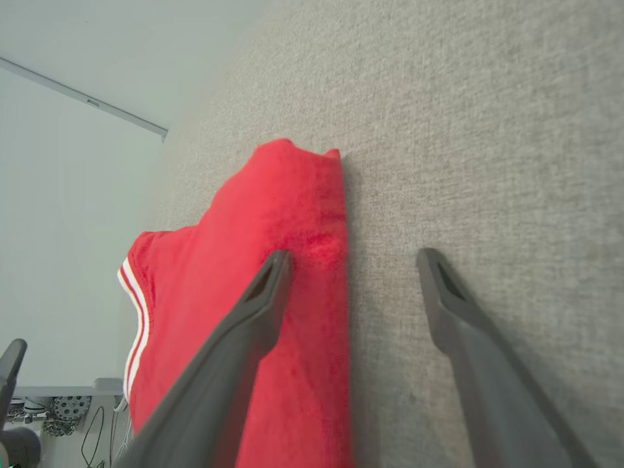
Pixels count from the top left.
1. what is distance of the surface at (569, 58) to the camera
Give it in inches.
2.9 inches
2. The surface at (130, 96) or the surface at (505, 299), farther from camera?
the surface at (130, 96)
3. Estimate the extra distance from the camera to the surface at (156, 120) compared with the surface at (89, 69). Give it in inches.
10.0 inches
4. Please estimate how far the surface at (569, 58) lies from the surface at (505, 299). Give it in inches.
2.5 inches
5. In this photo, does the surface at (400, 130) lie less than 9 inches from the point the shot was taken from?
yes
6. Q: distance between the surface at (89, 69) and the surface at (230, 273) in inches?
47.1 inches
